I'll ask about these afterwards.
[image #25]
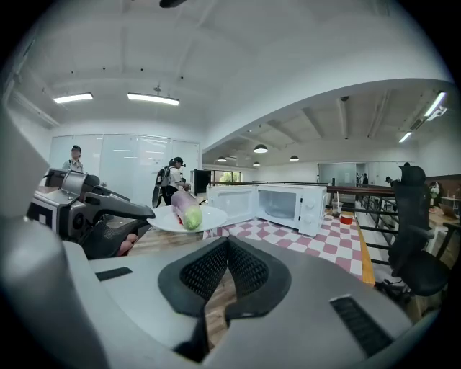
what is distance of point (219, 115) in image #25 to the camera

Along the camera's viewing axis, point (219, 115) in image #25 is 2.93 m out.

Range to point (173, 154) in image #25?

Point (173, 154) in image #25 has a depth from the camera of 3.26 m.

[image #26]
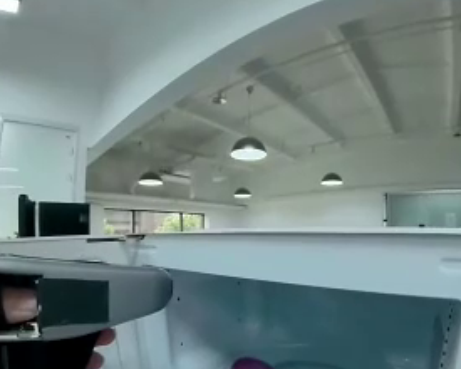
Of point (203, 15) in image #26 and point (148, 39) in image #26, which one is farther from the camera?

Given point (148, 39) in image #26 and point (203, 15) in image #26, the farther one from the lens is point (148, 39) in image #26.

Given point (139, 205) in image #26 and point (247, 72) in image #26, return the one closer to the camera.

Of point (139, 205) in image #26 and point (247, 72) in image #26, nearest the camera position is point (247, 72) in image #26.

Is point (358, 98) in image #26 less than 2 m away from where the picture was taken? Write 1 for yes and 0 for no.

0

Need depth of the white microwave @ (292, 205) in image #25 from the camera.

Measured from the camera, the white microwave @ (292, 205) in image #25 is 0.74 m away.

